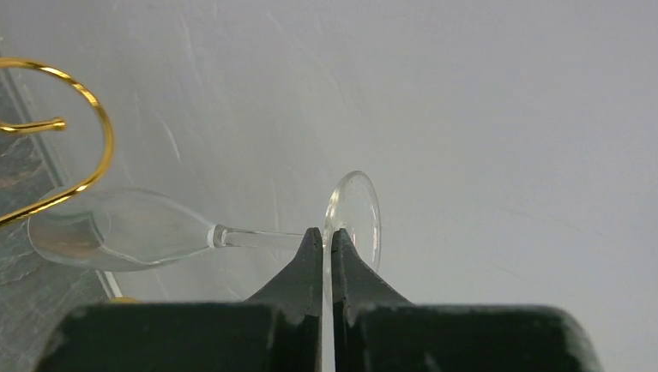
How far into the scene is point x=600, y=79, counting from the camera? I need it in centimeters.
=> 27.0 centimeters
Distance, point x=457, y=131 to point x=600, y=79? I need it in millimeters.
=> 107 millimeters
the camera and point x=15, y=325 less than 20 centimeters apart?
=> no
